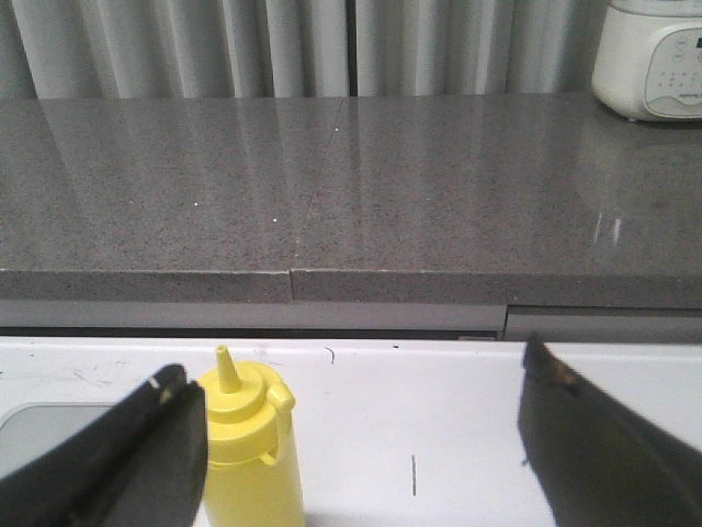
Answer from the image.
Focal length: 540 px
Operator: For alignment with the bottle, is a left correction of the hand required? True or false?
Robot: True.
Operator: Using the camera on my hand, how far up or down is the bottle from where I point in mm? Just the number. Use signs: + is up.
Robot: -161
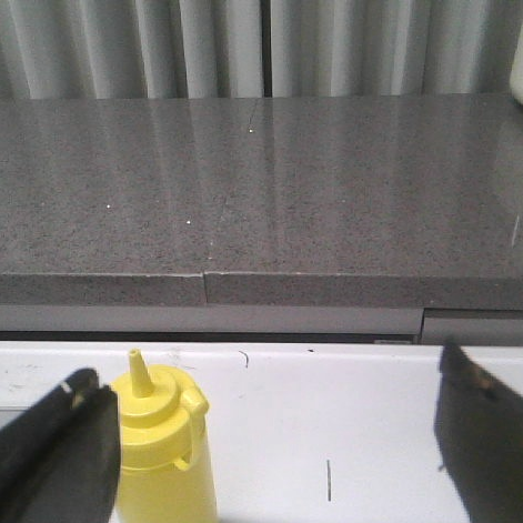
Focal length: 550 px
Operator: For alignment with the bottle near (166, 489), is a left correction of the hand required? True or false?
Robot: True.
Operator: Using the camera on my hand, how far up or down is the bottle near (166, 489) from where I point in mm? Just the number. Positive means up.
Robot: -161
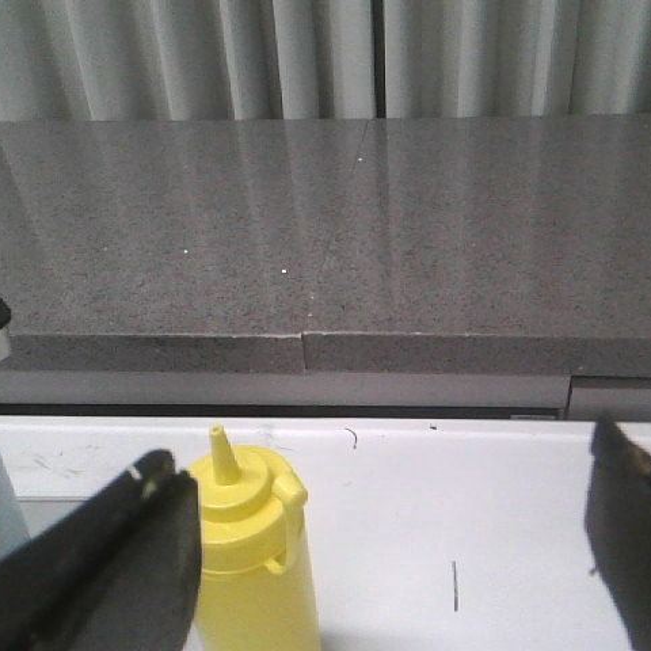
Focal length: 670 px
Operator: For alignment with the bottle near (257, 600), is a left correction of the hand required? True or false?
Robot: True.
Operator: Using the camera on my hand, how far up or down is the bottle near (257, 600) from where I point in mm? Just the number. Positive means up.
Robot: -163
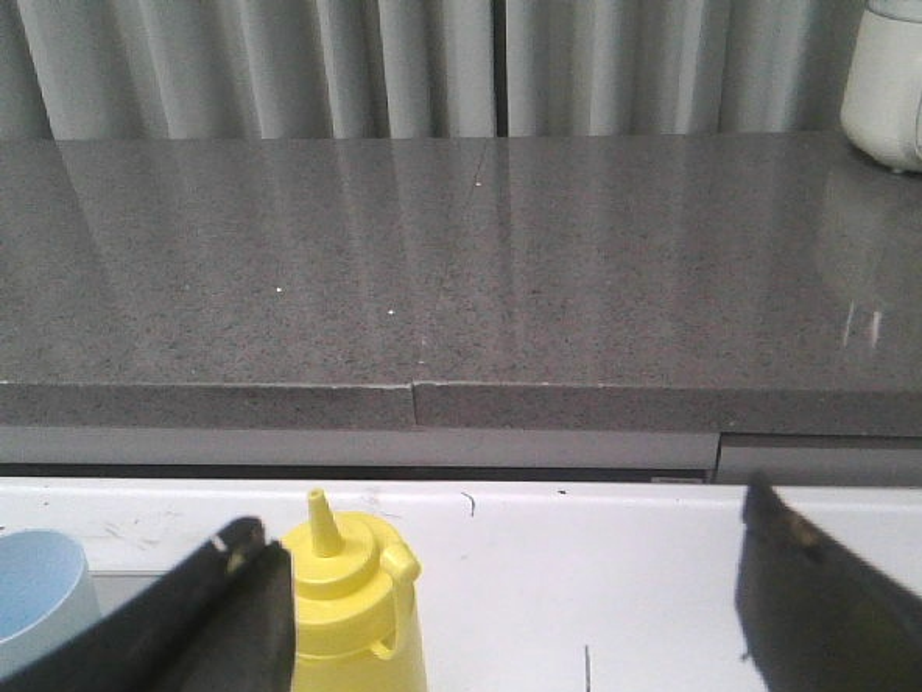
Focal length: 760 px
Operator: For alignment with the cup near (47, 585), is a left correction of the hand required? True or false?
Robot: True.
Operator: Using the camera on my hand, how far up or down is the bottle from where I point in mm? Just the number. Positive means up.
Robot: -163
